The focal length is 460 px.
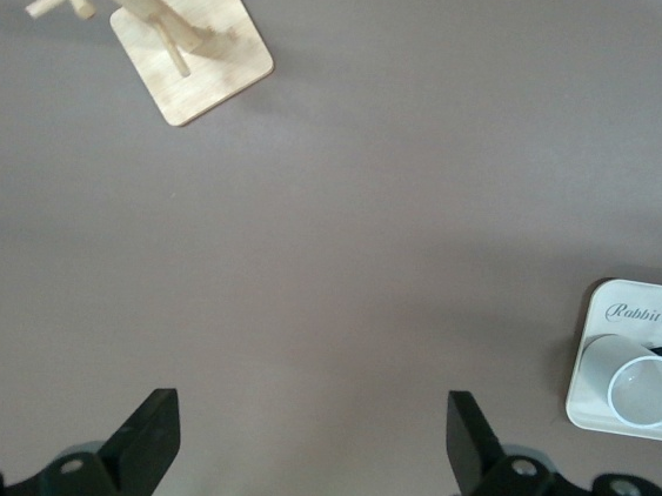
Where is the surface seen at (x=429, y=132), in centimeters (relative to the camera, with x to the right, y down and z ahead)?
(13.0, -15.2, 59.3)

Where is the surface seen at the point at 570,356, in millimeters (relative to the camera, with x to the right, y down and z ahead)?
(338, 153, 633)

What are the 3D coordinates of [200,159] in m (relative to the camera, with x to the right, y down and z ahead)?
(-0.176, -0.120, 0.615)

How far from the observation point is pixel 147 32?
58.6 centimetres

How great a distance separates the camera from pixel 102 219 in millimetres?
636

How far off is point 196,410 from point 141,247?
0.829ft

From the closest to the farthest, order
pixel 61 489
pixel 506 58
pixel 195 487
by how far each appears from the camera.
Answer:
pixel 61 489 < pixel 506 58 < pixel 195 487

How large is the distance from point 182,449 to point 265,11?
63.1cm

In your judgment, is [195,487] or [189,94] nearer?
[189,94]

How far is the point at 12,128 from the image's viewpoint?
0.622 metres

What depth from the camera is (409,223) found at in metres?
0.614

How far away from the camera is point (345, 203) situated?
615 millimetres

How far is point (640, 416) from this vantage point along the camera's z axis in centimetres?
56.4

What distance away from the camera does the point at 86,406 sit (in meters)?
0.685

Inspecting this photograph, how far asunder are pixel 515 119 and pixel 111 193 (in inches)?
21.75

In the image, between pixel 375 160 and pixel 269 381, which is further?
pixel 269 381

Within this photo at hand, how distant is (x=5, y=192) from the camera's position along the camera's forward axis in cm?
63.7

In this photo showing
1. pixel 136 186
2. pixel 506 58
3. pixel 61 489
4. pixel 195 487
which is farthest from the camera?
pixel 195 487

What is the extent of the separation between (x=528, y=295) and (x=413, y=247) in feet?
0.570

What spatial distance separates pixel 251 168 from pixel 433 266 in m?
0.280

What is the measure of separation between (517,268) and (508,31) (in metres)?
0.309

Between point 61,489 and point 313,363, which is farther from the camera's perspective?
point 313,363

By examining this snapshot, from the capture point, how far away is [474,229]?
24.04 inches
